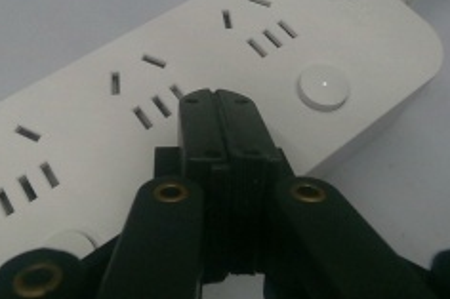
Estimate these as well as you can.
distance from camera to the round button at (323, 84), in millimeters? 121 mm
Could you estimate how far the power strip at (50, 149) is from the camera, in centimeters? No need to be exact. 11 cm
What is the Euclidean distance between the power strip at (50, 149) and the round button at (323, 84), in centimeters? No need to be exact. 8 cm
